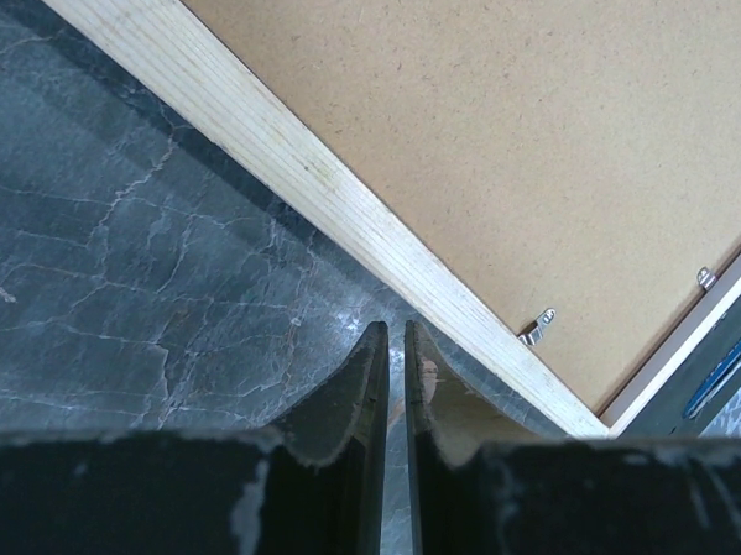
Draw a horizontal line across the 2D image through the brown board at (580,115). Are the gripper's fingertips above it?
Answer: no
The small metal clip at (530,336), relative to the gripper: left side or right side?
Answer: right
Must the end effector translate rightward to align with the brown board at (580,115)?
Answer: yes
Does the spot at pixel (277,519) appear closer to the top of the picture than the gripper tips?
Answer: no
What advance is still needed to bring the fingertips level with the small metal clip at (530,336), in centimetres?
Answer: 2.8 centimetres
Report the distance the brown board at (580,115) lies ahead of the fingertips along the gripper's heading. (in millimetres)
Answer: 58 millimetres
